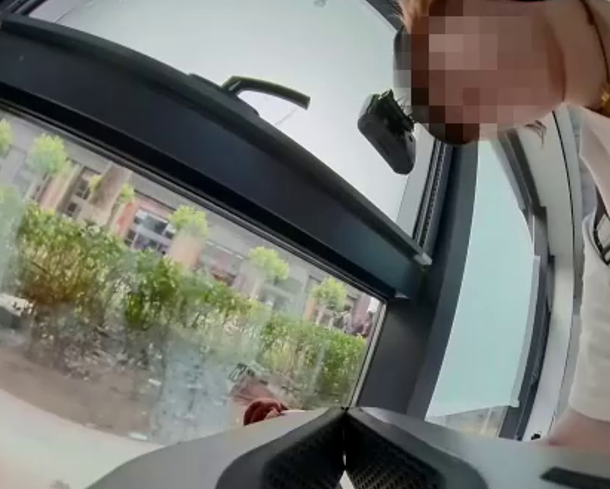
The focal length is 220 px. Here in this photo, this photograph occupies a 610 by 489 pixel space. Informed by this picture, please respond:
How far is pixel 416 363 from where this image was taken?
1.011 feet

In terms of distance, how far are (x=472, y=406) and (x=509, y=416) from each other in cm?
99.4

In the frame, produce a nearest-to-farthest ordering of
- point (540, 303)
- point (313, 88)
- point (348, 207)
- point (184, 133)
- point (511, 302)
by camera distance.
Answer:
point (184, 133)
point (348, 207)
point (313, 88)
point (511, 302)
point (540, 303)

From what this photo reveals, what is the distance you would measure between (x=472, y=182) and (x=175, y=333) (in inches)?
26.00

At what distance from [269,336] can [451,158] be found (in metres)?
0.558

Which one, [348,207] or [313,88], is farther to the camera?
[313,88]

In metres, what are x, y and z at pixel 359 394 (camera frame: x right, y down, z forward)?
(0.100, 0.287, 0.360)

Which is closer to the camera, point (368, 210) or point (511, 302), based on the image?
point (368, 210)

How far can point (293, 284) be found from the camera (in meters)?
0.371

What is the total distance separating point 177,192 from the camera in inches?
11.58

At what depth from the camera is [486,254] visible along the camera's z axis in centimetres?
71.6

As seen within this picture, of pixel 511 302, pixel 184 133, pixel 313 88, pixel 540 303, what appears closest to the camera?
pixel 184 133

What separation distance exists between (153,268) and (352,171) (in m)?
0.355

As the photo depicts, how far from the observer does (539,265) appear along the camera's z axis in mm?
1308

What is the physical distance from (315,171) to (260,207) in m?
0.084

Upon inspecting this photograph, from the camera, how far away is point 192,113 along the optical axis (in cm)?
23.7

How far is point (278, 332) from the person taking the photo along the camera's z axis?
0.352m

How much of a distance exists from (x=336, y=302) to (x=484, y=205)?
2.628 ft

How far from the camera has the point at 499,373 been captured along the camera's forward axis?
784mm

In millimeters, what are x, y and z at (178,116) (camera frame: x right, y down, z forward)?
(-139, -143, 231)

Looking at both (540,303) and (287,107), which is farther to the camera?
(540,303)

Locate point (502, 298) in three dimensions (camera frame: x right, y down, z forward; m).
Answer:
(0.942, 0.217, 0.807)

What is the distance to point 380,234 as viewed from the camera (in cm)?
34.0
